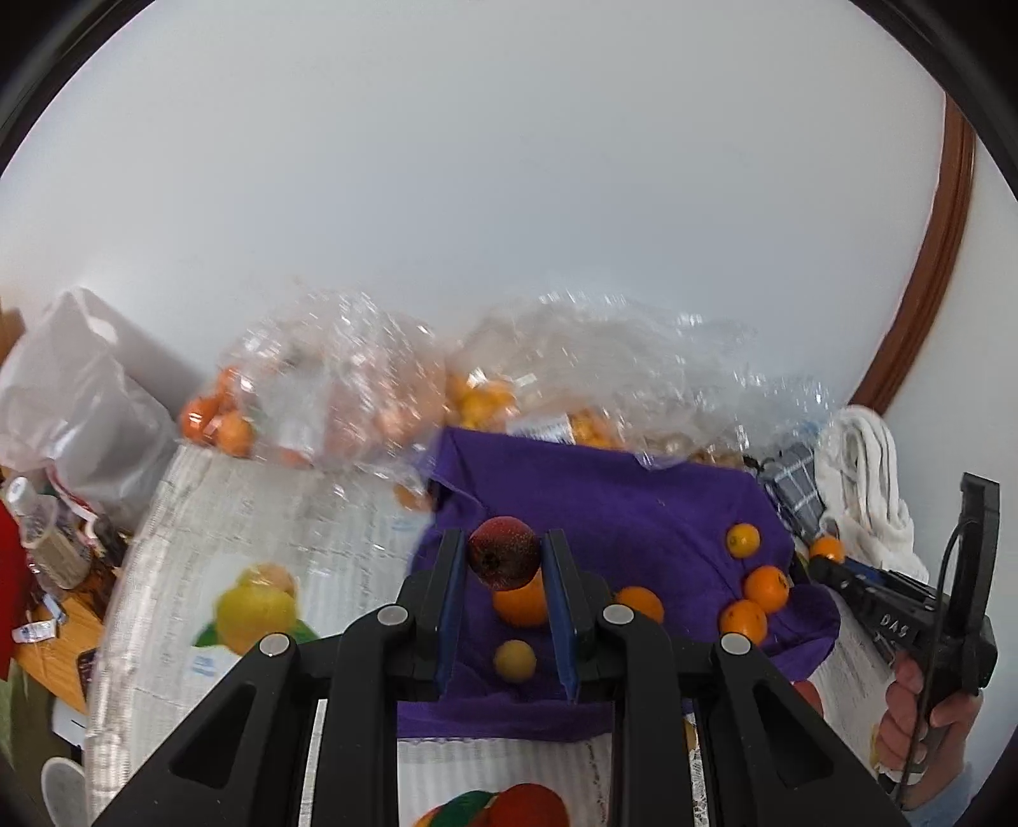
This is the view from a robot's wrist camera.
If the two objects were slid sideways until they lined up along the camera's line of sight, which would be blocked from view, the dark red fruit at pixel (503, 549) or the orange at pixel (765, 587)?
The orange.
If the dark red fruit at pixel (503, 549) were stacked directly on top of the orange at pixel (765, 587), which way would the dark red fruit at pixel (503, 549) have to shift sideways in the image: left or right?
Right.
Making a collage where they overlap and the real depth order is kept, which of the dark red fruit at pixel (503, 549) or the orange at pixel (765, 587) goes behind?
The orange.
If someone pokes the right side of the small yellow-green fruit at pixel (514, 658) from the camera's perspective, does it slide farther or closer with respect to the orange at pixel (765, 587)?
Farther.
